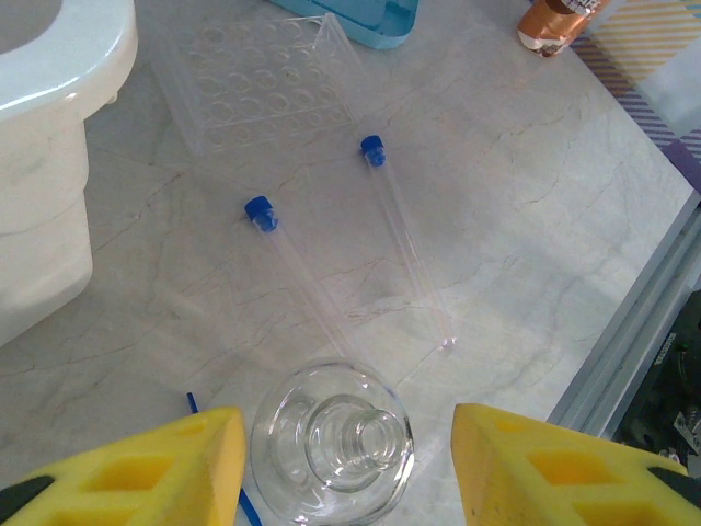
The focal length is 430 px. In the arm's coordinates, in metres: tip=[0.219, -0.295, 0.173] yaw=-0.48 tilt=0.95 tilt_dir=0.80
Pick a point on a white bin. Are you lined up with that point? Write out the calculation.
White bin: at (44, 164)
Spot straight below the gripper: (234, 451)
Gap right in the image ≈ -0.076 m
Gap up in the image ≈ 0.061 m
Image right, in the arm's axes = (cos(yaw), sin(yaw)) = (cos(-0.48), sin(-0.48)) = (0.887, -0.462)
Image up, in the arm's axes = (-sin(yaw), cos(yaw)) = (0.462, 0.887)
Move = gap right × image right + gap up × image up = -0.076 × (0.887, -0.462) + 0.061 × (0.462, 0.887) = (-0.039, 0.089) m
Target = tip + move = (0.219, -0.295) + (-0.039, 0.089) = (0.180, -0.206) m
Length of the move = √((-0.039)² + 0.089²) = 0.097 m
Lined up (within 0.02 m)? 0.097 ≥ 0.02, so no
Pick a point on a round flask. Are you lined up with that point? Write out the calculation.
Round flask: at (329, 449)
Spot straight below the gripper: (234, 451)
Gap right in the image ≈ 0.050 m
Gap up in the image ≈ 0.001 m
Image right, in the arm's axes = (cos(yaw), sin(yaw)) = (cos(-0.48), sin(-0.48)) = (0.887, -0.462)
Image up, in the arm's axes = (-sin(yaw), cos(yaw)) = (0.462, 0.887)
Move = gap right × image right + gap up × image up = 0.050 × (0.887, -0.462) + 0.001 × (0.462, 0.887) = (0.045, -0.022) m
Target = tip + move = (0.219, -0.295) + (0.045, -0.022) = (0.264, -0.317) m
Length of the move = √(0.045² + (-0.022)²) = 0.050 m
Lined up (within 0.02 m)? 0.050 ≥ 0.02, so no
